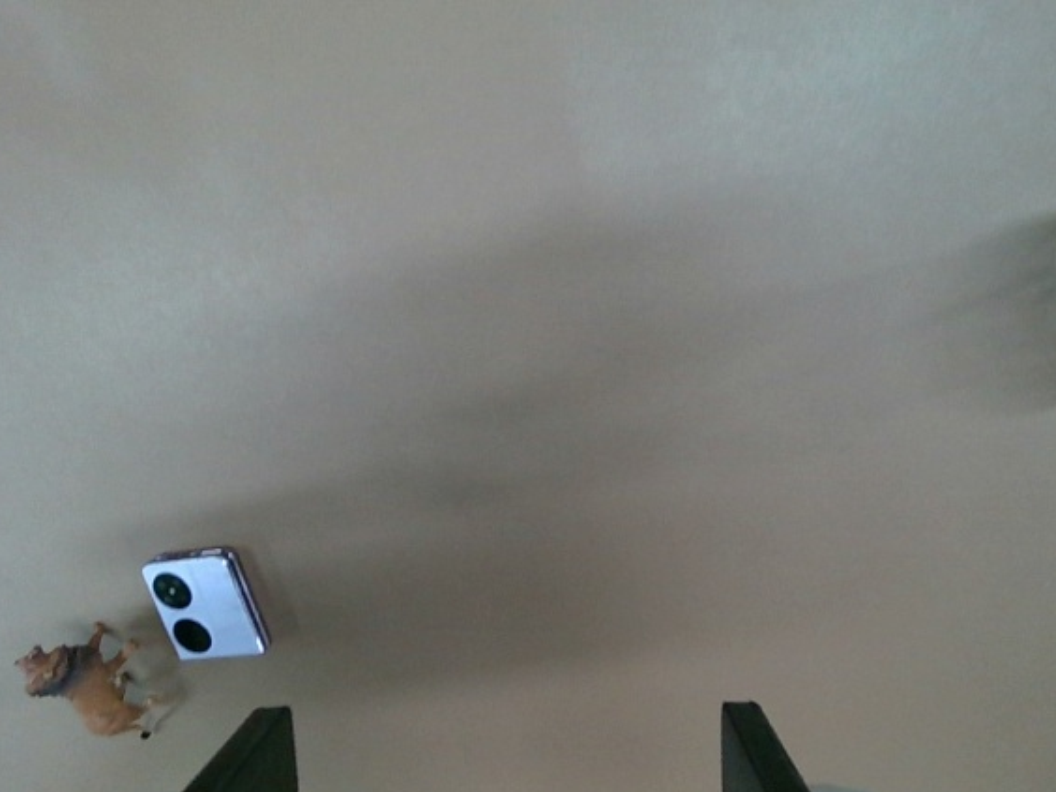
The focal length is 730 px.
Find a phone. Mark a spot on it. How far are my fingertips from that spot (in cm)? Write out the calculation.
Where the fingertips would meet: at (509, 716), depth: about 16.4 cm
Phone: at (201, 590), depth: about 53.4 cm
Ahead = object depth - fingertip depth = 53.4 - 16.4 = 37.0 cm
Right of the fingertips: about -25.3 cm
Down from the fingertips: about 4.3 cm
Straight-line distance = sqrt(ahead^2 + right^2 + down^2) = sqrt(37.0^2 + (-25.3)^2 + 4.3^2) = 45.0 cm
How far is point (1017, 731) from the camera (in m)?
0.47
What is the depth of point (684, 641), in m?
0.49
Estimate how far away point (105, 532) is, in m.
0.55
